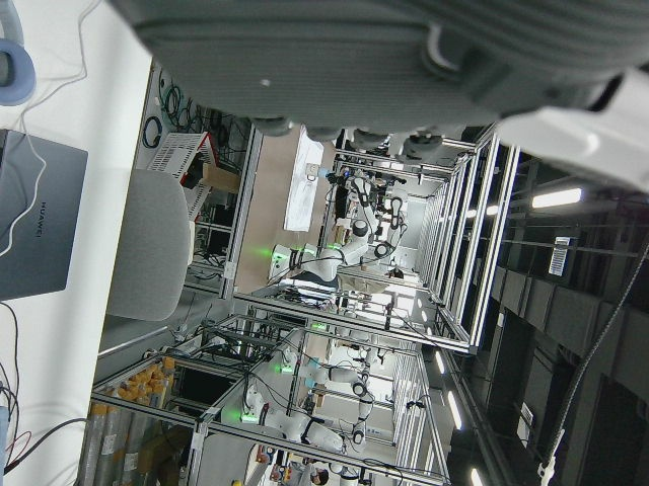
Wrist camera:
* **closer: the point at (x=144, y=206) or the point at (x=312, y=132):** The point at (x=312, y=132)
* **viewer distance to the point at (x=350, y=85):** 10.5 centimetres
* **distance from the point at (x=147, y=75) to the point at (x=25, y=228):** 41.8 centimetres
* **farther-by the point at (x=147, y=75) vs the point at (x=25, y=228):** 15.2 centimetres
* **the point at (x=17, y=455)/the point at (x=421, y=62) farther from lens:** The point at (x=17, y=455)
